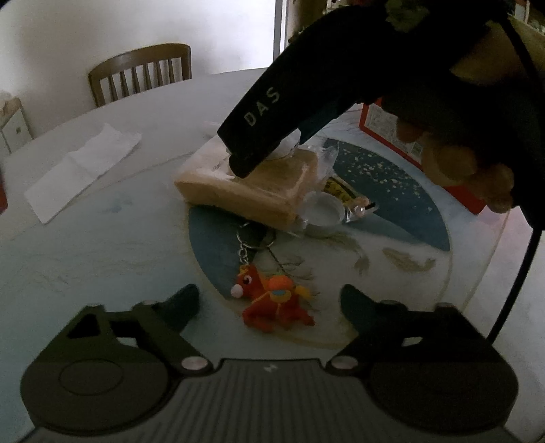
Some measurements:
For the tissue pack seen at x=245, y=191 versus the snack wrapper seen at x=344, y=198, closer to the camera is the tissue pack.
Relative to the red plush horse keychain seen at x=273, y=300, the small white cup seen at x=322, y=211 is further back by 5.3 cm.
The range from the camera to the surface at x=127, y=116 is 34.6 cm.
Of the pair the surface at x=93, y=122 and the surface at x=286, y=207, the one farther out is the surface at x=93, y=122.
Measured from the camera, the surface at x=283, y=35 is 243.4 cm away.
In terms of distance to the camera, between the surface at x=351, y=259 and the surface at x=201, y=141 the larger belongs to the surface at x=201, y=141.
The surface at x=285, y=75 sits 8.2 cm from the camera.
